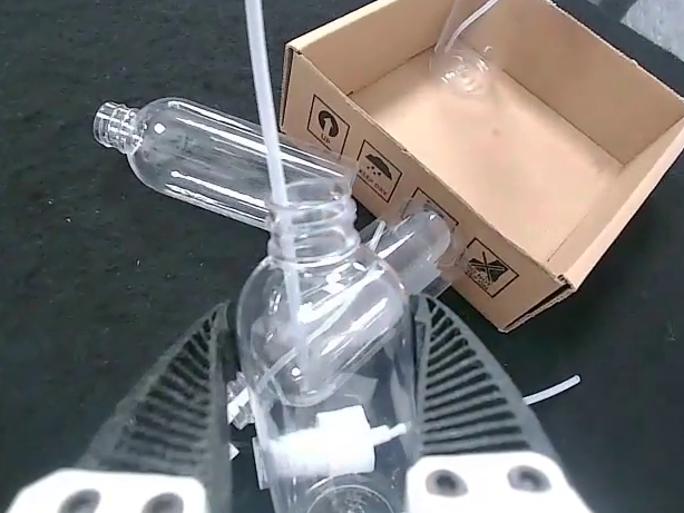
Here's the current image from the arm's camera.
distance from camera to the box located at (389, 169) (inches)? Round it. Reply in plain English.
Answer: The box located at (389, 169) sits 9 inches from the camera.
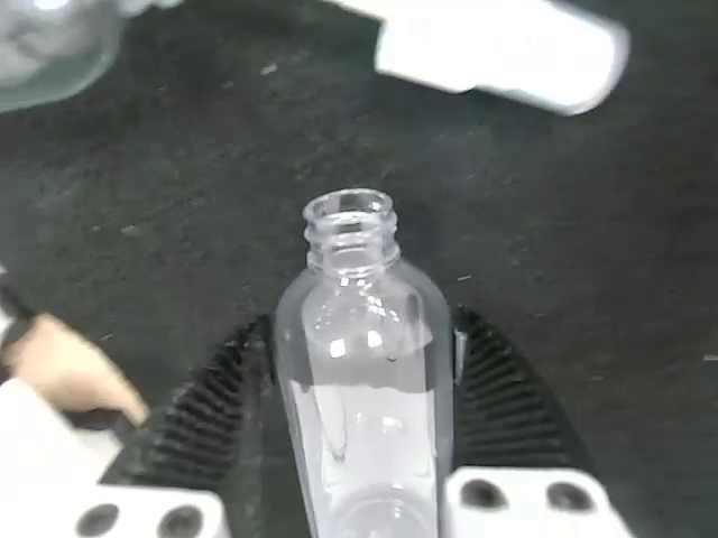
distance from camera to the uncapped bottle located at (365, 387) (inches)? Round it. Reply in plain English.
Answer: The uncapped bottle located at (365, 387) sits 5 inches from the camera.
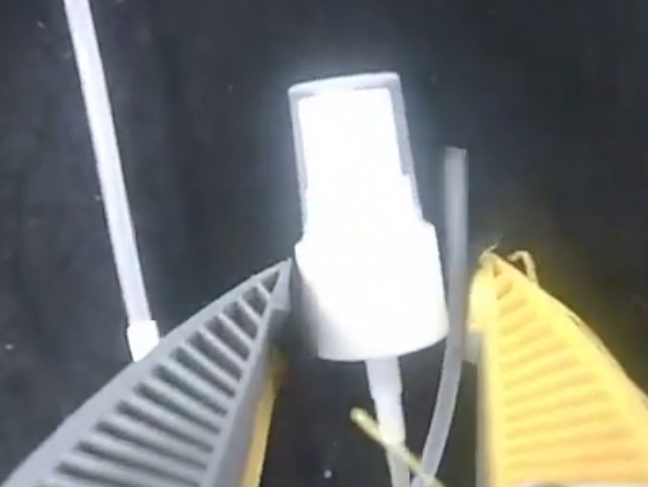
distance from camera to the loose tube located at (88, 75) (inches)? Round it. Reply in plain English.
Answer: The loose tube located at (88, 75) sits 5 inches from the camera.
